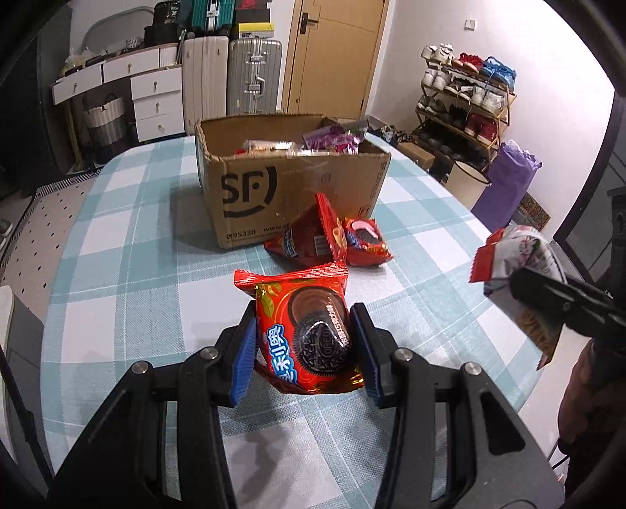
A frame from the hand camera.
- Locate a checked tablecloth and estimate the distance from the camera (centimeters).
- (117, 235), 25.6 cm
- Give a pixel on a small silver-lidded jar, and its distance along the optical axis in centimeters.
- no small silver-lidded jar visible
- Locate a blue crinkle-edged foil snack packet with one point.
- not visible
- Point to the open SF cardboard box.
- (289, 184)
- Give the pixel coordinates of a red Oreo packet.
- (309, 329)
